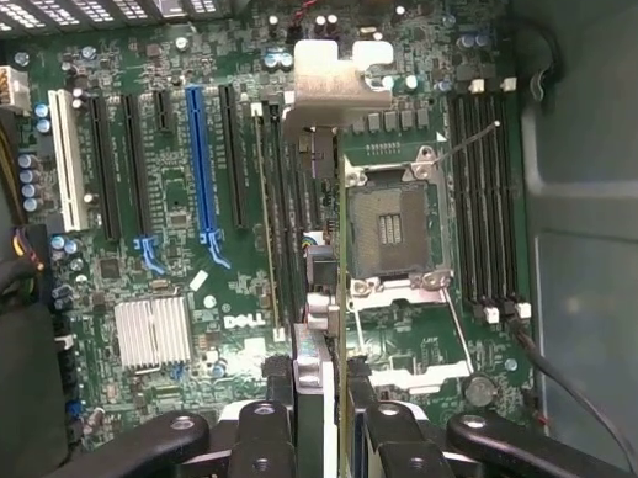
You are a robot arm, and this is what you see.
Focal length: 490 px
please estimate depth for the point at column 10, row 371 23.9 cm.
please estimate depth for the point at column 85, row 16 27.1 cm.
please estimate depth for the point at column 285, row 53 29.9 cm.
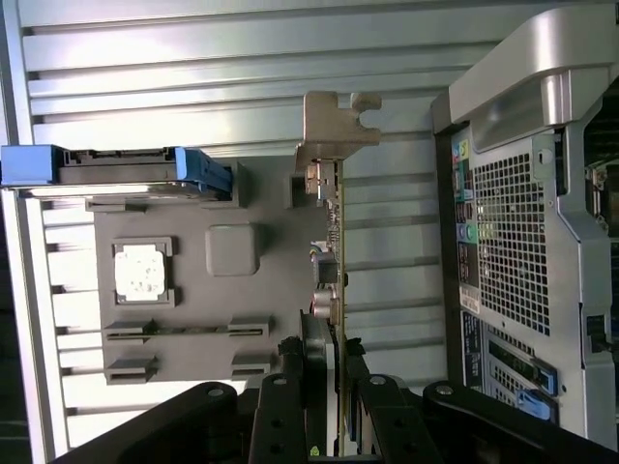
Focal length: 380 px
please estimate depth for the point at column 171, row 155 20.2 cm.
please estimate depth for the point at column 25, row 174 19.6 cm.
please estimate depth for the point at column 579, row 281 19.6 cm.
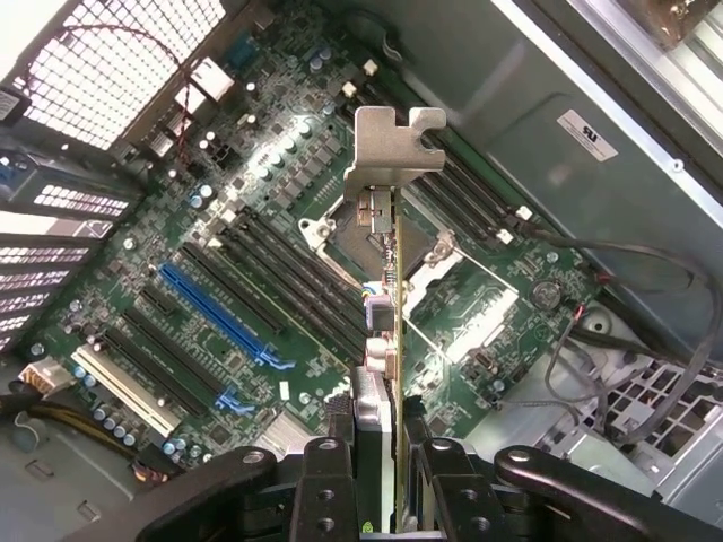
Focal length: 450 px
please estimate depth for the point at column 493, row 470 10.7 cm.
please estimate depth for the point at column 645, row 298 30.6 cm.
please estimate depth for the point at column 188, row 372 30.7 cm.
